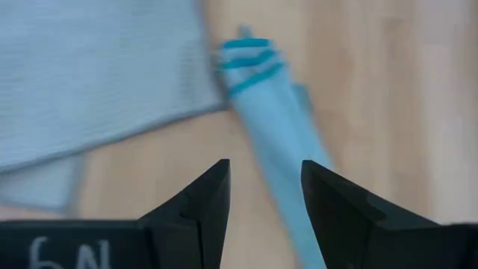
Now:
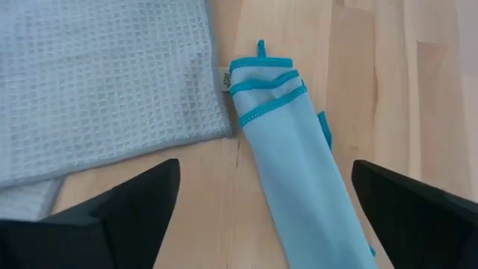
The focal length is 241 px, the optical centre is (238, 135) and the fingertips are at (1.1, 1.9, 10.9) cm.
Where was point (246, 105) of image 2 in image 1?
[234, 80]
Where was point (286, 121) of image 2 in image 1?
[268, 91]
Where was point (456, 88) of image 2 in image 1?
[415, 57]
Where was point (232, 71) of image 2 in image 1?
[221, 53]
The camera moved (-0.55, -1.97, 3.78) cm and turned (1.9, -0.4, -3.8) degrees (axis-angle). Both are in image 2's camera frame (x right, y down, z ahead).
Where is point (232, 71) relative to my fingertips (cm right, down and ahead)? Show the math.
In image 1: (221, 53)
Lens distortion: small
Without the rotation = (221, 53) rotated by (-1.9, 0.4, 3.8) degrees = (228, 61)
Shift in y = 61 - 71 = -10 px
Pixels from centre = 61 - 135 = -74 px
Depth = (focal length · move down - pixels from centre · move ahead) / shift = (241 · (-1.97) - (-74) · 3.78) / (-10) = (-474.77 - (-279.72)) / (-10) = -195.05 / (-10) = 19.5 cm
Right of the camera = (x - centre x) · depth / focal length = (232 - 238) · 19.5 / 241 = -0.5 cm
Down from the camera = (y - centre y) · depth / focal length = (71 - 135) · 19.5 / 241 = -5.2 cm
From the fingertips = (right, down, depth) - fingertips = (-0.5, -5.2, 19.5) - (1.1, 1.9, 10.9) = (-1.6, -7.1, 8.6) cm
Between the fingers? no
